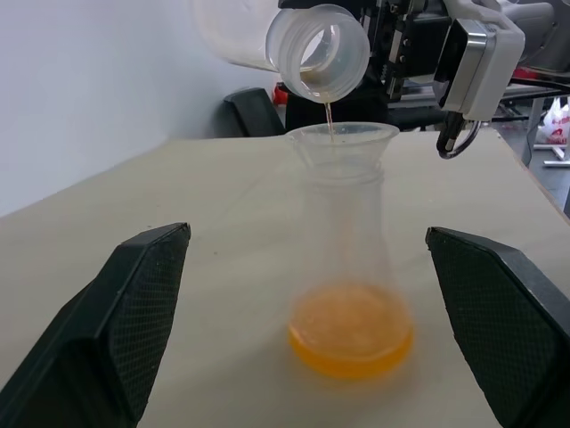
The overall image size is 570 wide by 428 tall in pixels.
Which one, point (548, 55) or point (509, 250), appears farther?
point (548, 55)

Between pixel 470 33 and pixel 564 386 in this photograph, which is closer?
pixel 564 386

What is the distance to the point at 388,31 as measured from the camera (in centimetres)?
19.4

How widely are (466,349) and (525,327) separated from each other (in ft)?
0.065

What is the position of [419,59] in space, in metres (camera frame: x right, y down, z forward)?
(0.077, -0.089, 0.199)

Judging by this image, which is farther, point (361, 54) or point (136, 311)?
point (361, 54)

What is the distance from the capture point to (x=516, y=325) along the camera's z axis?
2.54 inches

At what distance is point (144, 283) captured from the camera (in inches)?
2.75

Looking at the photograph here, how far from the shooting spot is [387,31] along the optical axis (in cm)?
19.4

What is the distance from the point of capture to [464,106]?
186 mm

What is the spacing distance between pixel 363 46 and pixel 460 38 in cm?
4.8

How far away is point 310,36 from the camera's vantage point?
173 millimetres

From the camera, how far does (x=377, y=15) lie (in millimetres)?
194

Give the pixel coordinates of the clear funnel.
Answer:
[343,143]

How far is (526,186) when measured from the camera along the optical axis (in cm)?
45.8

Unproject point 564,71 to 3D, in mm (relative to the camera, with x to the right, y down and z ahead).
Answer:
(186, -95, 229)

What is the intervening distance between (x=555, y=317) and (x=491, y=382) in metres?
0.021

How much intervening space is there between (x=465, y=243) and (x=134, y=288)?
74 millimetres
